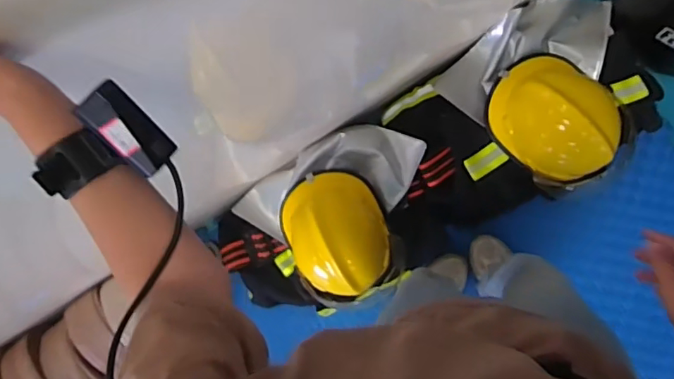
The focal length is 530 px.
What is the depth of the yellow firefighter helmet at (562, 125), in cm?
115.9
